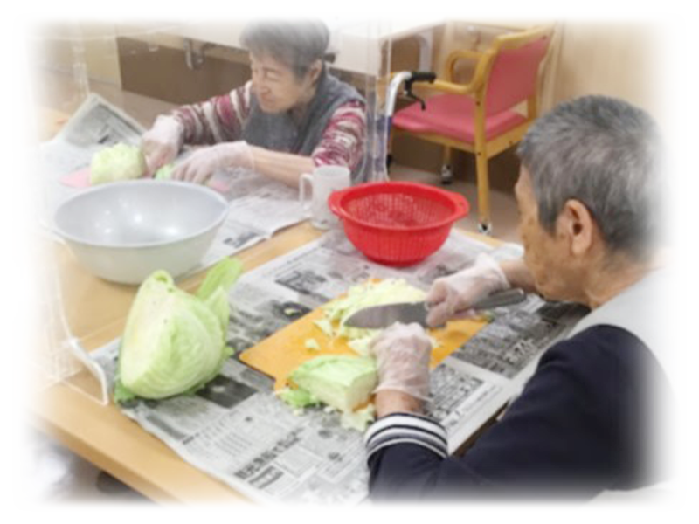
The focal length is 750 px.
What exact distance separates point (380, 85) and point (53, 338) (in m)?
0.98

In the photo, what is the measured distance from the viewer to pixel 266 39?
1844 mm

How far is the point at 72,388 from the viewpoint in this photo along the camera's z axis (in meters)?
1.09

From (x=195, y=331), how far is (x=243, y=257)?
1.50ft

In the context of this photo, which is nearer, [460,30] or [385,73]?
[385,73]

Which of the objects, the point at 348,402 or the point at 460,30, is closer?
the point at 348,402

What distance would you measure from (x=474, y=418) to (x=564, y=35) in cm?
260

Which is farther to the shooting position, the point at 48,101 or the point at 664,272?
the point at 48,101

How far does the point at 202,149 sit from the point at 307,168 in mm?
252

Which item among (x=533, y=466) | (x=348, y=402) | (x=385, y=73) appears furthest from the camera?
(x=385, y=73)

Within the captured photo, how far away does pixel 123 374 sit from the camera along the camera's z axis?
105cm

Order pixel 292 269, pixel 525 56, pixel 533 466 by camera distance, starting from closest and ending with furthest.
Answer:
1. pixel 533 466
2. pixel 292 269
3. pixel 525 56

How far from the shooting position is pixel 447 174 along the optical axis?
3.71 m

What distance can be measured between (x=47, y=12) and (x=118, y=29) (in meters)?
0.24

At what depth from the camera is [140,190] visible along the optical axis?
1524 millimetres

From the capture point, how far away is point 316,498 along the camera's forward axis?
0.90 metres

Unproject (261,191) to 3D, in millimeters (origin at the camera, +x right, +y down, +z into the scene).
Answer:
(-206, -165, 1770)

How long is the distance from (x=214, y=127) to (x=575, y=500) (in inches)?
55.4

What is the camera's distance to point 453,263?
4.87ft

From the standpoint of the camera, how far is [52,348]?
1116mm

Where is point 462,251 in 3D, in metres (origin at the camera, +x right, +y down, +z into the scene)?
(0.23, -0.02, 1.54)

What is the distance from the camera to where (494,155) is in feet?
11.9

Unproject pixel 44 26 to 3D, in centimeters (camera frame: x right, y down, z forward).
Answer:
(-65, -50, 160)
